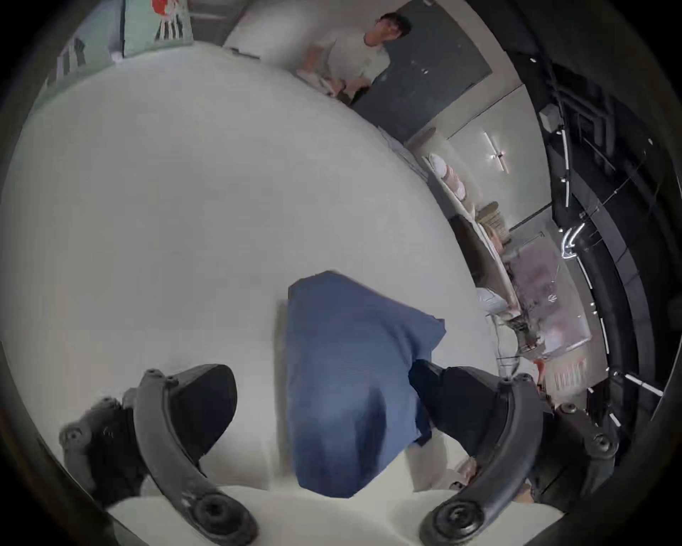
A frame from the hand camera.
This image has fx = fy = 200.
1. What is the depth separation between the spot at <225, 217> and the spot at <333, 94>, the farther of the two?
22.0 in
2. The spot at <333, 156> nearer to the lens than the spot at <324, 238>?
no
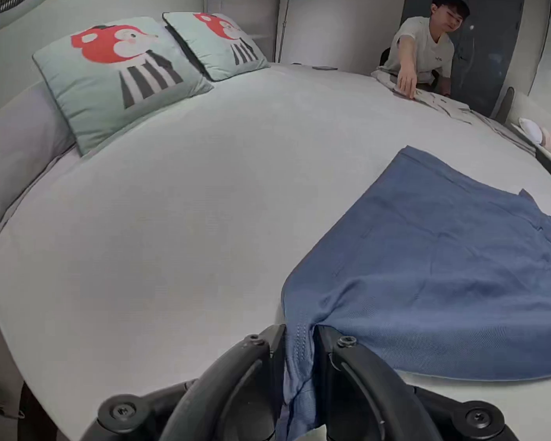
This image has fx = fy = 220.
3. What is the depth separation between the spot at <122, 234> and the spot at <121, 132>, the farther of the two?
7.2 in
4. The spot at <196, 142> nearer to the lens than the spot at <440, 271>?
no
